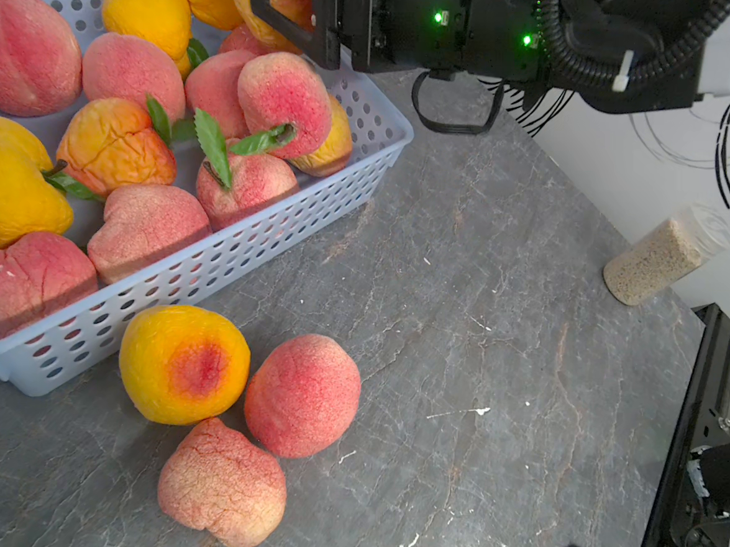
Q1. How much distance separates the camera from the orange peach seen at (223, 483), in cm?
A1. Approximately 21.4 centimetres.

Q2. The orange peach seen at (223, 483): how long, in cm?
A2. Best guess, 6.6 centimetres.

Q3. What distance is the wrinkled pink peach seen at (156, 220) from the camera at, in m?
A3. 0.250 metres.

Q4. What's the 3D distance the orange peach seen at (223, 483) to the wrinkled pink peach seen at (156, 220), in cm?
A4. I'd say 15.1 centimetres.

